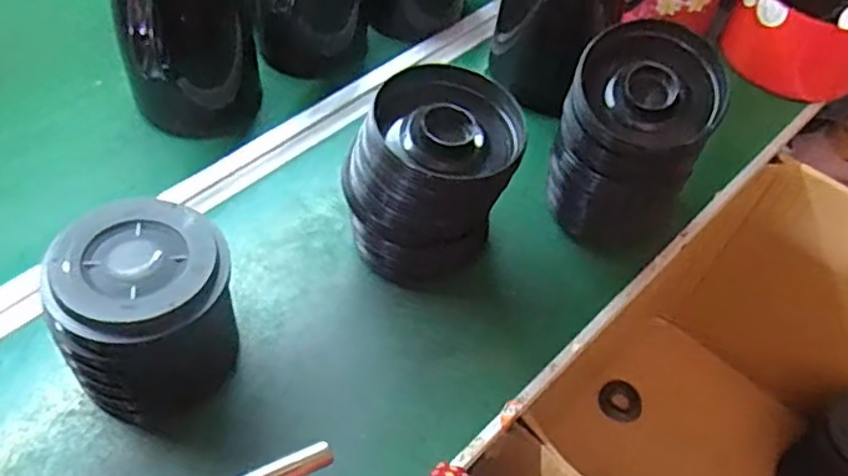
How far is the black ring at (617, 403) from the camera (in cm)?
99.8
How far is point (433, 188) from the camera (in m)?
0.55
